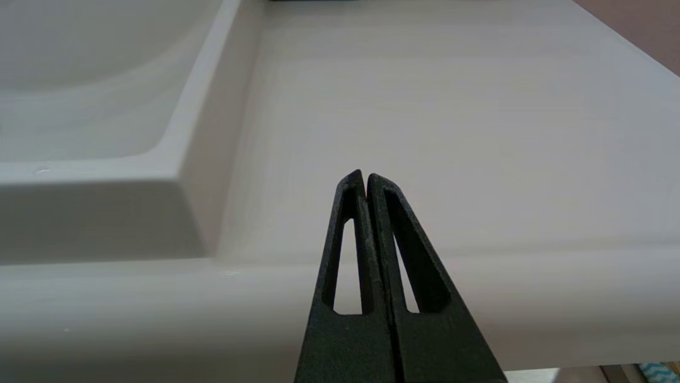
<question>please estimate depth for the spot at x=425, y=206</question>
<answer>around 24.1 centimeters</answer>
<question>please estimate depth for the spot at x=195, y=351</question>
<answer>around 18.8 centimeters</answer>
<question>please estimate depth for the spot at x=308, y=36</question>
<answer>around 41.3 centimeters</answer>
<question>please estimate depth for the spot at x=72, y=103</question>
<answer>around 43.0 centimeters</answer>
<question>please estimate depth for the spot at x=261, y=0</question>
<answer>around 44.8 centimeters</answer>
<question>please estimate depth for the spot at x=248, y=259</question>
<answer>around 20.8 centimeters</answer>
